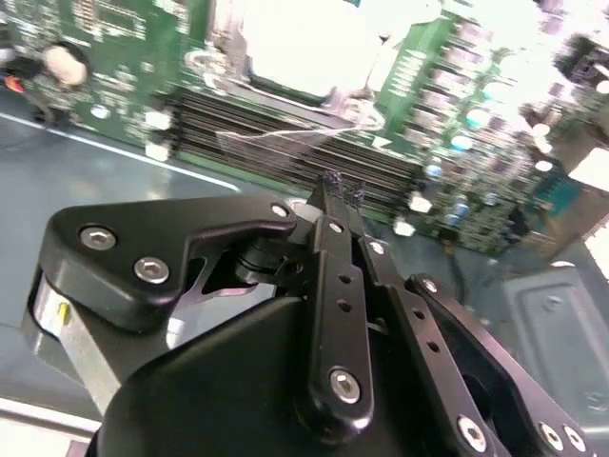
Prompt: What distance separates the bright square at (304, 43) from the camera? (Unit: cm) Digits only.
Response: 16.8

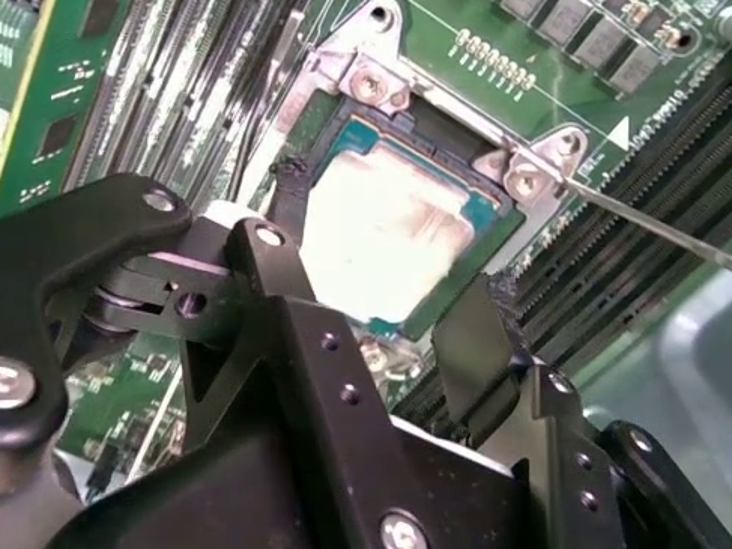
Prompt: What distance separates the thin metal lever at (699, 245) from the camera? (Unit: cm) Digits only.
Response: 11.1

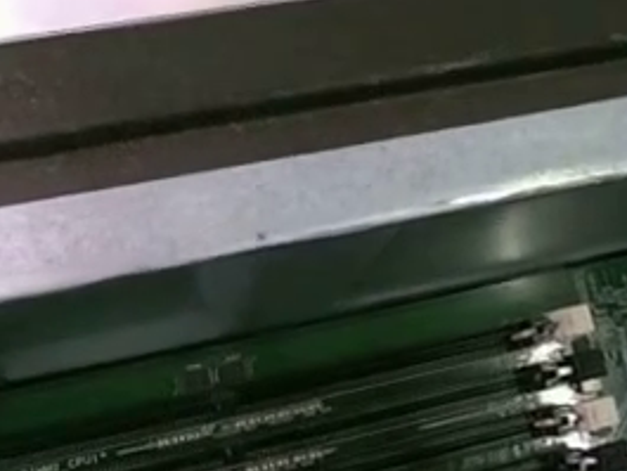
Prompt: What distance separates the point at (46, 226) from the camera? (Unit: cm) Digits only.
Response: 6.8

